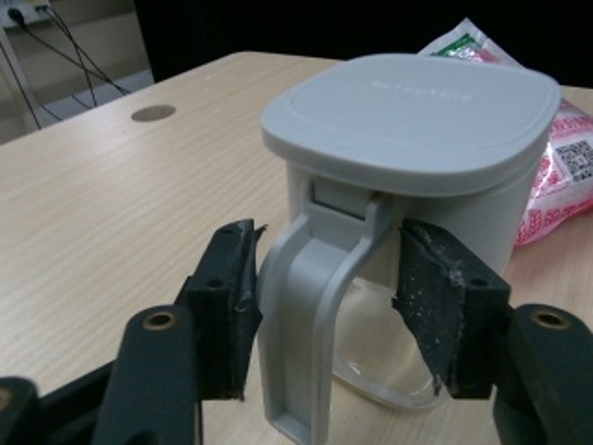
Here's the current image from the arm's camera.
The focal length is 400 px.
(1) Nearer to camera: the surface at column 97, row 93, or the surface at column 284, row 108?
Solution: the surface at column 284, row 108
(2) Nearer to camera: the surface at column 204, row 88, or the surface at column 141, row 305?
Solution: the surface at column 141, row 305
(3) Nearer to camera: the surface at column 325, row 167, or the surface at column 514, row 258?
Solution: the surface at column 325, row 167
